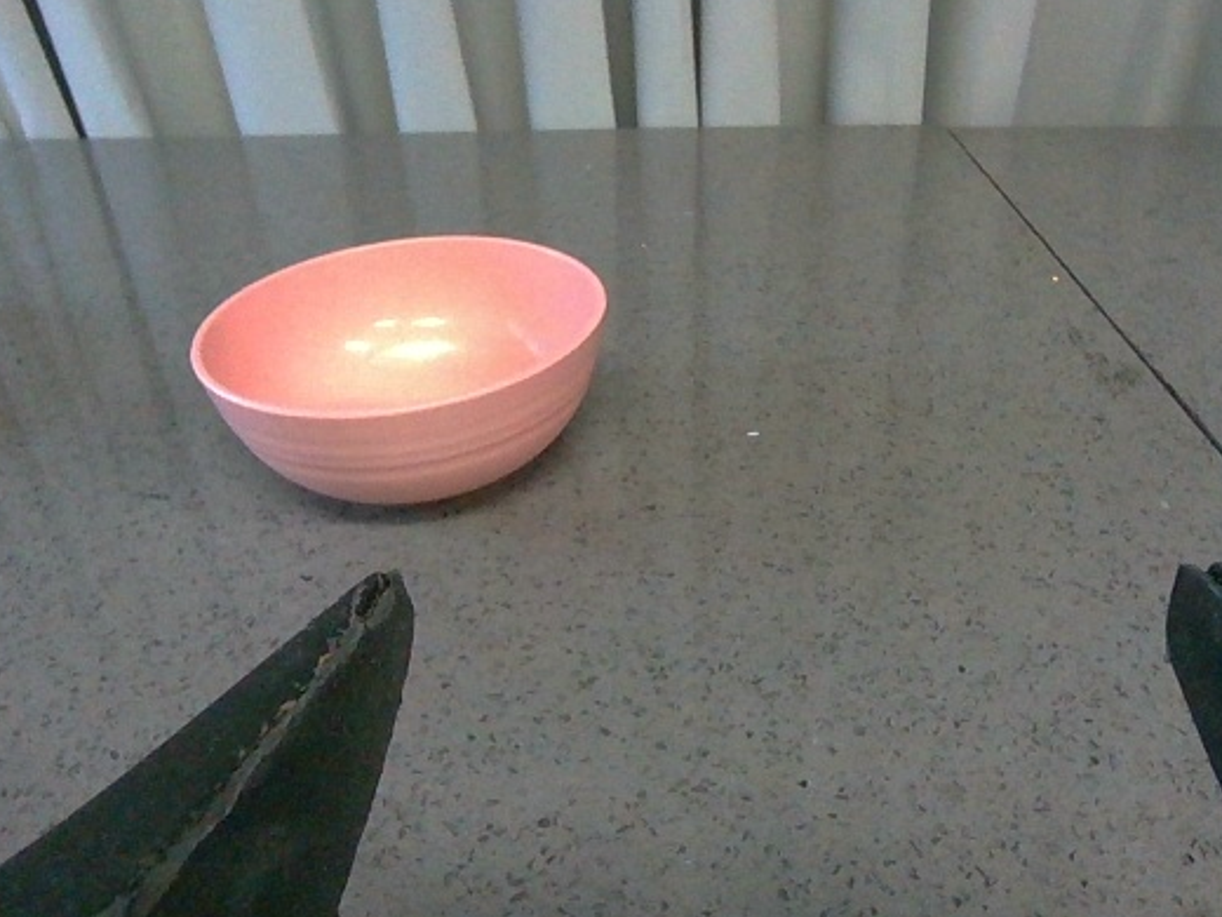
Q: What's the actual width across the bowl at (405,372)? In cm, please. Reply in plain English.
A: Somewhere near 11.7 cm.
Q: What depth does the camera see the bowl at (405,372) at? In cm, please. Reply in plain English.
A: 37.7 cm from the camera.
